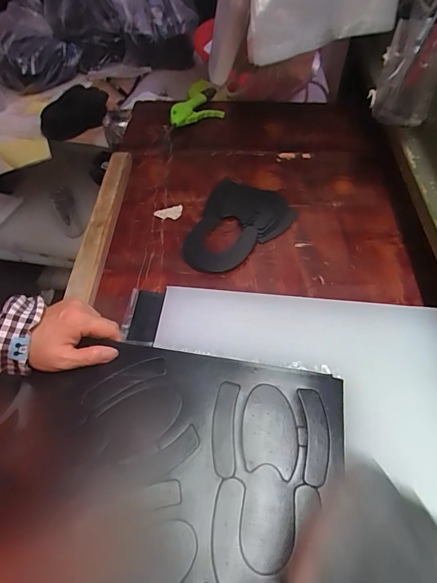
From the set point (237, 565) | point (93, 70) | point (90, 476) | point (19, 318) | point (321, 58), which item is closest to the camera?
point (237, 565)

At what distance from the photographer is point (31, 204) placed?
1.340 meters

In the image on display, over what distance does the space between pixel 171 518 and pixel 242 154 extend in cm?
58.3

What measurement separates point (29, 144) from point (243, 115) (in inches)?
25.27

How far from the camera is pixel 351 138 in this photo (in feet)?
2.358

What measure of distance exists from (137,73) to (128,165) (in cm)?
79.2

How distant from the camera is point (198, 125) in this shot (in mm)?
745

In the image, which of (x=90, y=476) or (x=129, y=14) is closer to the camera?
(x=90, y=476)

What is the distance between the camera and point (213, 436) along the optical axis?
1.277ft

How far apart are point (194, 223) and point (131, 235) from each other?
99mm

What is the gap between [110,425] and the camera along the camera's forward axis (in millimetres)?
393

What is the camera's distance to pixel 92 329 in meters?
0.427

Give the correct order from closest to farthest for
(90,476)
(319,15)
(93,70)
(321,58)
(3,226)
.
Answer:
(90,476) → (319,15) → (321,58) → (93,70) → (3,226)

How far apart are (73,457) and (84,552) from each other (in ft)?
0.250

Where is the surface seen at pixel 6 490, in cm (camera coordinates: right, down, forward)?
(-18.7, 17.5, 35.8)

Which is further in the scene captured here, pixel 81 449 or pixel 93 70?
pixel 93 70

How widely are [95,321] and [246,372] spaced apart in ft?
0.569

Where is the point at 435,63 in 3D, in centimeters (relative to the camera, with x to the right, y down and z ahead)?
(27.6, -29.1, 47.0)

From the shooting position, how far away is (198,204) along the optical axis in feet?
2.051

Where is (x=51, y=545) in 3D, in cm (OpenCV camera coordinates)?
(-13.8, 20.9, 33.6)

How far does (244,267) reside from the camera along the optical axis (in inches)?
21.84

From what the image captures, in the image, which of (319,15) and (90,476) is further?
(319,15)

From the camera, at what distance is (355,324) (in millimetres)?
449
